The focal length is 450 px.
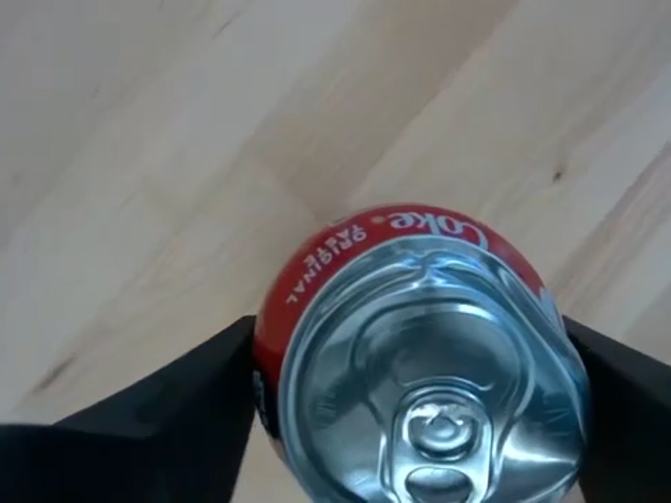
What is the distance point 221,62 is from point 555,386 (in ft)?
0.577

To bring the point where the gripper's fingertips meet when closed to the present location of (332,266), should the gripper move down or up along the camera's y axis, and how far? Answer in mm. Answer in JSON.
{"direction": "up", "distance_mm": 18}

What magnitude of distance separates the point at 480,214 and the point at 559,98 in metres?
0.063

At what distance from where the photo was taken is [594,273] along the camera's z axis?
0.683 ft

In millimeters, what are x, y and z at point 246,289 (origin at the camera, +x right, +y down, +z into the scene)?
(-39, 17, 200)

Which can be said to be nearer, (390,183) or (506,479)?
(506,479)

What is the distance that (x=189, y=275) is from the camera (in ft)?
0.649

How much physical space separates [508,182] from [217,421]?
0.168m

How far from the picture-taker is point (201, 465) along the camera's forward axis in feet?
0.243

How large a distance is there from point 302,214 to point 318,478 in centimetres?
13.3

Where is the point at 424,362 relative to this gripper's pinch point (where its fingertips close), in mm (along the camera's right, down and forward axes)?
(1, -2, -35)

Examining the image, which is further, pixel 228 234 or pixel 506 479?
pixel 228 234

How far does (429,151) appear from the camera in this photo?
0.199 meters

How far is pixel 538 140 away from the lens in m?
0.201

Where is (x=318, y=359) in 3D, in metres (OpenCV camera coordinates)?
(-0.003, 0.018, 0.076)

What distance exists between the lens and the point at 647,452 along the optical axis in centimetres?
6.5

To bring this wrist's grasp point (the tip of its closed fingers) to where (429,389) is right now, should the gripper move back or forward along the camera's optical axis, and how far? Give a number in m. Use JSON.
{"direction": "back", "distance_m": 0.035}

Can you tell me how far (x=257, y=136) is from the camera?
0.194 meters

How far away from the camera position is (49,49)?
18.6 centimetres

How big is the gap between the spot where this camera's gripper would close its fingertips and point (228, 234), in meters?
0.110

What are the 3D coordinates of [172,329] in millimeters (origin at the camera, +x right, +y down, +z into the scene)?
(-71, 34, 200)

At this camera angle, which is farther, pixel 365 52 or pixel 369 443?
pixel 365 52

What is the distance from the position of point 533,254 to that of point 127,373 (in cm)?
19.0

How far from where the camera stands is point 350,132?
0.643ft

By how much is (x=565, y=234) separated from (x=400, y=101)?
9.7 cm
